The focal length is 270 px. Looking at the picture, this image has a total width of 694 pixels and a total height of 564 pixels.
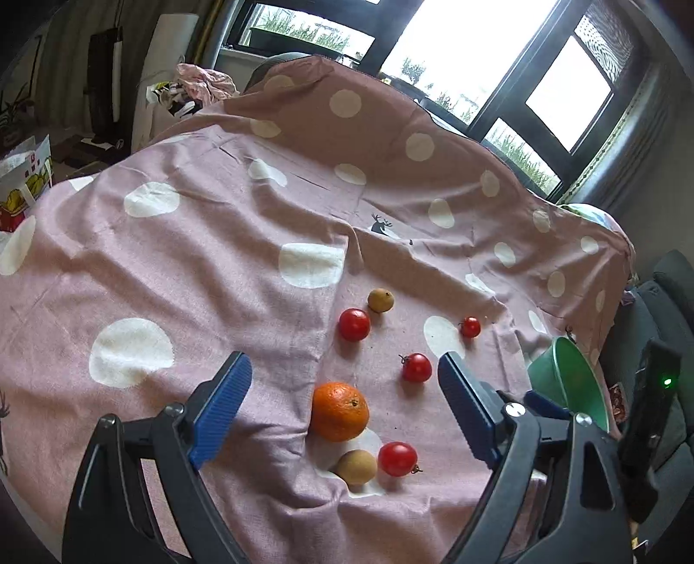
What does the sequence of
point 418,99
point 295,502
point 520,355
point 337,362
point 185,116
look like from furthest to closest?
point 418,99, point 185,116, point 520,355, point 337,362, point 295,502

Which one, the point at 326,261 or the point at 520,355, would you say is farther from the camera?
the point at 520,355

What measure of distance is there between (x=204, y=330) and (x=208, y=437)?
0.434ft

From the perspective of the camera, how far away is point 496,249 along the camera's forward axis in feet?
1.783

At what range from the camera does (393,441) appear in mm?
189

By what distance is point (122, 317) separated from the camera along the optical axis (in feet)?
0.477

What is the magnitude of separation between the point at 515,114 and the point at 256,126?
1203mm

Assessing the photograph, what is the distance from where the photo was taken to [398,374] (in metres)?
0.239

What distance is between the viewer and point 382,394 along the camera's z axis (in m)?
0.217

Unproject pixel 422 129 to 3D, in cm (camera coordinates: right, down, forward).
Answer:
(16.6, -34.1, 50.3)

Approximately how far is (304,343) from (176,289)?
0.117 metres

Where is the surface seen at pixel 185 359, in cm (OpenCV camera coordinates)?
(-11.5, 5.4, 15.8)

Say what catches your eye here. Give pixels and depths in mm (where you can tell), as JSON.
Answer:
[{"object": "orange", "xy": [339, 411], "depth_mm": 153}, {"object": "bowl", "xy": [564, 382]}, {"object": "pink dotted cloth", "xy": [195, 269], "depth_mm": 205}, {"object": "grey sofa", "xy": [668, 277]}]

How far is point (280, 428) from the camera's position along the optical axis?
13.1 centimetres

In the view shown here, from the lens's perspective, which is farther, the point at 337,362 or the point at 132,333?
the point at 337,362

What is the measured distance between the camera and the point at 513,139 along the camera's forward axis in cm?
103.5

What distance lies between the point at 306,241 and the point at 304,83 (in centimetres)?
41.9

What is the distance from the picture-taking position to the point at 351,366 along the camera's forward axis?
8.77 inches
